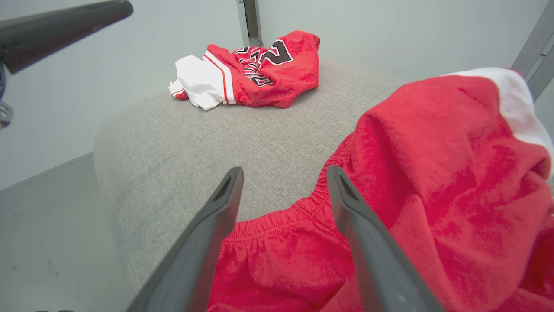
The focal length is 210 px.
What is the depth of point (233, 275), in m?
0.142
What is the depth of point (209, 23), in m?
0.744
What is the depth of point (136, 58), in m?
0.676
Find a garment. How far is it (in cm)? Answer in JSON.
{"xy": [278, 74], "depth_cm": 30.3}
